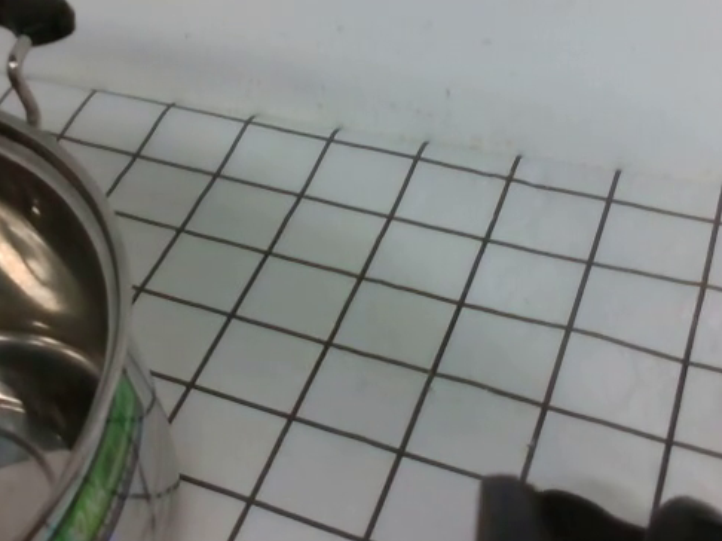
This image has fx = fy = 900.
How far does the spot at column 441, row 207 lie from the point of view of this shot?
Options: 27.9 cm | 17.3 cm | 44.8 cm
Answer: 44.8 cm
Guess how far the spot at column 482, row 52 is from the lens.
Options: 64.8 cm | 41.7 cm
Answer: 41.7 cm
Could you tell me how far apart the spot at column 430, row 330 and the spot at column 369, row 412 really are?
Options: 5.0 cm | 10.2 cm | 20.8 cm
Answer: 5.0 cm
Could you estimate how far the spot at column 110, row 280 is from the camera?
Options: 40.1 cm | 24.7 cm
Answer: 24.7 cm
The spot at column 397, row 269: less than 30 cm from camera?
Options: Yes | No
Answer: No
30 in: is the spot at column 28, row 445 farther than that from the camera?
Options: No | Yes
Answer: No
